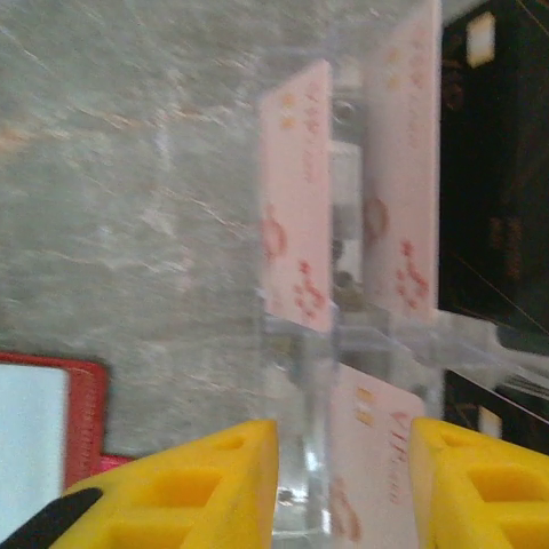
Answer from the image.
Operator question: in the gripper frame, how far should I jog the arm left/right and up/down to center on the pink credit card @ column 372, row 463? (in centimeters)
right 0.9 cm and down 4.1 cm
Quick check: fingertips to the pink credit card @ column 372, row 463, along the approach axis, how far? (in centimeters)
2.8 cm
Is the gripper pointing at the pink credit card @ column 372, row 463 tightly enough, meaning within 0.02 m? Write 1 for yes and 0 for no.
0
